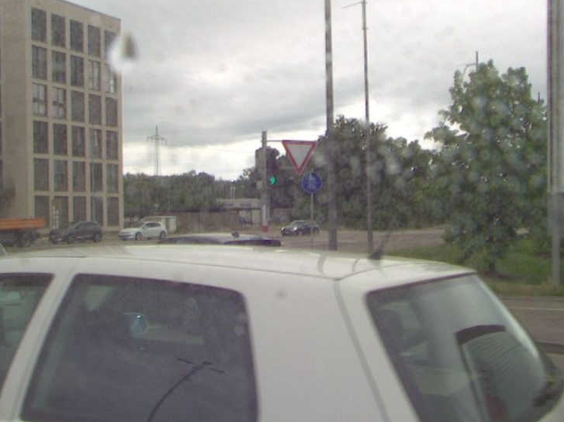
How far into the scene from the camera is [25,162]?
7265cm

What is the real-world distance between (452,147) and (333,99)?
14.7m

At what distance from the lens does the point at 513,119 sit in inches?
1190

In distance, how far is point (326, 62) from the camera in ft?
61.1

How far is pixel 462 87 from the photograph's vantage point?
31.9 m

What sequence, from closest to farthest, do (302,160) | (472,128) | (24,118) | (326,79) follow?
(302,160), (326,79), (472,128), (24,118)

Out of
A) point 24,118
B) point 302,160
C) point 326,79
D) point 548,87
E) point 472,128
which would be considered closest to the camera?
point 548,87

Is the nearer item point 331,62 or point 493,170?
point 331,62

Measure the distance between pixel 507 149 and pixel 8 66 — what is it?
5764cm

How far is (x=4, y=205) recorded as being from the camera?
73928 millimetres

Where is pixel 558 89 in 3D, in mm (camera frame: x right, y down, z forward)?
(5113, -2169, 14331)

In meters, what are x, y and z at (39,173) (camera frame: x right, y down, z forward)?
(-23.70, -3.53, 73.82)

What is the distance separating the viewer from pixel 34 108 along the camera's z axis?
73.0m

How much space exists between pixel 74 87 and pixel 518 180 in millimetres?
57981

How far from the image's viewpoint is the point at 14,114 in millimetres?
73261

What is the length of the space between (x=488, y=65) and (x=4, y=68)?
182 ft

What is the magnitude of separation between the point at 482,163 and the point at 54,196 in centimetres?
5516

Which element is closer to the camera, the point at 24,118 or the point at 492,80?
the point at 492,80

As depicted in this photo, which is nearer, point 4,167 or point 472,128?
point 472,128

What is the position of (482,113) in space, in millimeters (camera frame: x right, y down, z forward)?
(7852, -3680, 30300)

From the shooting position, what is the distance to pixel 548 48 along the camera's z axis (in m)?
14.3

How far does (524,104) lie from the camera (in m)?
29.9

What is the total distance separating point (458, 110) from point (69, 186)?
174 ft
